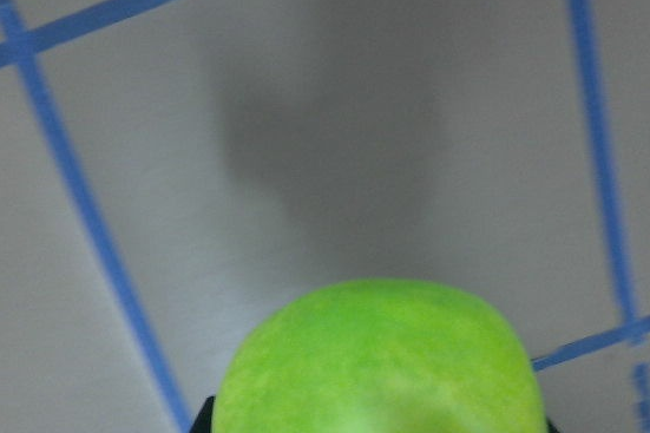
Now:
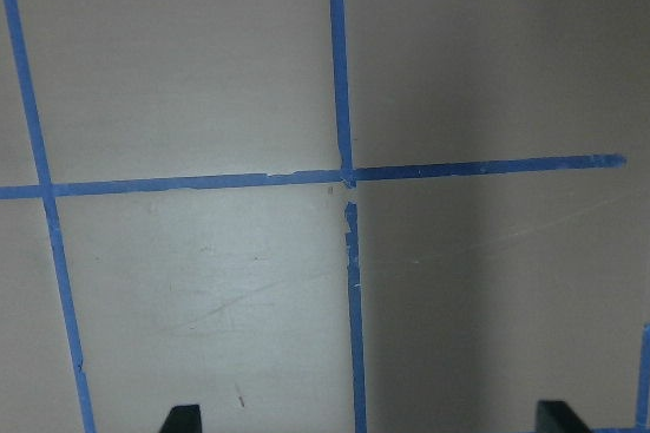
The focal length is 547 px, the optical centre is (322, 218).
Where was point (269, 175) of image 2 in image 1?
[557, 350]
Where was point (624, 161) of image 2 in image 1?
out of view
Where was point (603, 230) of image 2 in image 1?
out of view
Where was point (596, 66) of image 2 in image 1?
out of view
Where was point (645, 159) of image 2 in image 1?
out of view
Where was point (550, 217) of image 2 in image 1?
out of view
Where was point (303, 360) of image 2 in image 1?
out of view
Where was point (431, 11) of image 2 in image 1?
out of view
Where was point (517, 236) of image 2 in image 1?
out of view
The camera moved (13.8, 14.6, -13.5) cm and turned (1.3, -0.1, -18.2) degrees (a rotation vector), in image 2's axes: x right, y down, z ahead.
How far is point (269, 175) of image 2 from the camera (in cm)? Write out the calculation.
Same point in image 1: (557, 350)
Lens distortion: small
Without the rotation = (557, 350) rotated by (-1.3, 0.1, 18.2) degrees = (504, 431)
Shift in y = 431 − 175 = 256 px
Pixels from centre = 431 − 218 = 213 px
Depth = (focal length × move down − pixels from centre × move ahead) ÷ shift = (547 × 14.6 − 213 × (-13.5)) ÷ 256 = (7986.2 − (-2875.5)) ÷ 256 = 10861.7 ÷ 256 = 42.4 cm
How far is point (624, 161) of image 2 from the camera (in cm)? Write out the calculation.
Same point in image 1: out of view, so can't triangulate
Estimated depth ≈ 41.3 cm
